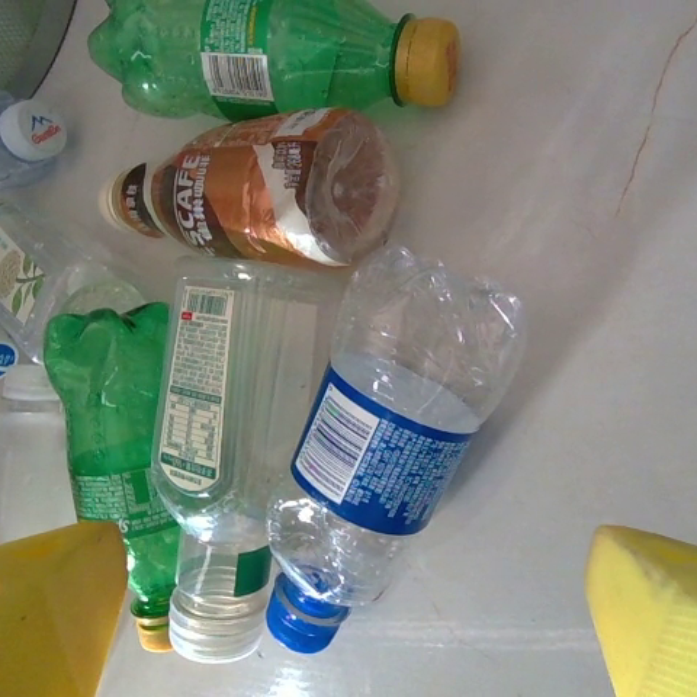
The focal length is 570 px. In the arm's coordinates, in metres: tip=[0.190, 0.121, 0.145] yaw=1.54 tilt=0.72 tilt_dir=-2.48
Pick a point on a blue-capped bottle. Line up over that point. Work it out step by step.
Blue-capped bottle: at (395, 437)
Where the gripper would land: (532, 462)
Error right in the picture ~ -0.029 m
Error up in the picture ~ 0.011 m
Picture right, in the arm's axes = (cos(yaw), sin(yaw)) = (cos(1.54), sin(1.54)) = (0.031, 1.000)
Picture up, in the arm's axes = (-sin(yaw), cos(yaw)) = (-1.000, 0.031)
Move = error right * picture right + error up * picture up = -0.029 * (0.031, 1.000) + 0.011 * (-1.000, 0.031) = (-0.012, -0.029) m
New position = tip + move = (0.190, 0.121) + (-0.012, -0.029) = (0.178, 0.092) m
Length of the move = sqrt((-0.012)**2 + (-0.029)**2) = 0.031 m
Lined up already (within 0.02 m)? 0.031 >= 0.02, so no
